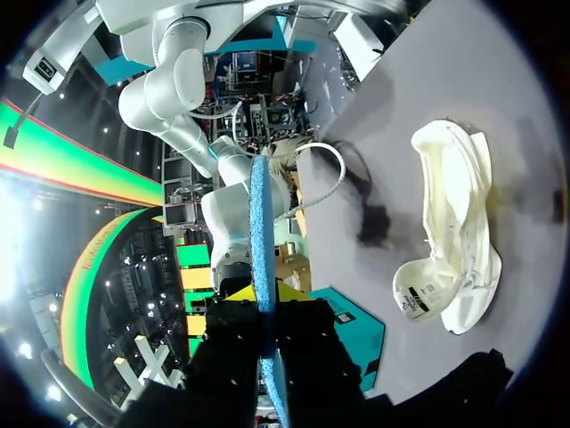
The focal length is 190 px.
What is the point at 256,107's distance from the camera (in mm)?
2489

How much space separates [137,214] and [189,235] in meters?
2.176

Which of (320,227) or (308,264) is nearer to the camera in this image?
(320,227)

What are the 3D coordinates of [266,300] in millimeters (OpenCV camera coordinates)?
(-5, 40, 81)

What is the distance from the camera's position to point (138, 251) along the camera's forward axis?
4701mm

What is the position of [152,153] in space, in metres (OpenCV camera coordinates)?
(-4.494, -2.127, 5.439)

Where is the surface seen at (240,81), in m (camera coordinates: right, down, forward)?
(-0.990, -3.501, 4.069)

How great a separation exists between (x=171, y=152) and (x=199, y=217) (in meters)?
0.961

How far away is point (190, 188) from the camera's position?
213.1 centimetres

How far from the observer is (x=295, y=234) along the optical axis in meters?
4.129

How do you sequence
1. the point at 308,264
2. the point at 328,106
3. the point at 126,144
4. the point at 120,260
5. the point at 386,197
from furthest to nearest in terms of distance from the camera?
the point at 126,144 > the point at 120,260 > the point at 308,264 > the point at 328,106 > the point at 386,197

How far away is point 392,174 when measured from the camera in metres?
0.333

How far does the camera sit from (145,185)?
182.01 inches

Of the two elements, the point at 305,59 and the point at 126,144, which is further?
the point at 126,144

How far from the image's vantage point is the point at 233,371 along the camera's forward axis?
0.158 ft

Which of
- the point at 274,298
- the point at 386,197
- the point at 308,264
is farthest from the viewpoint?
the point at 308,264

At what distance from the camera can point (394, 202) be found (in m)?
0.338

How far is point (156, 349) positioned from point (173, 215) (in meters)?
5.389

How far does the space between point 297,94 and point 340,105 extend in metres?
1.345

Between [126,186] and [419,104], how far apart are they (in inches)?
220.49

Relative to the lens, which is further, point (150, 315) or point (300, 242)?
point (150, 315)

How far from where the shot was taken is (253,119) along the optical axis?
2483 mm

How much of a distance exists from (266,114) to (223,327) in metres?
2.801
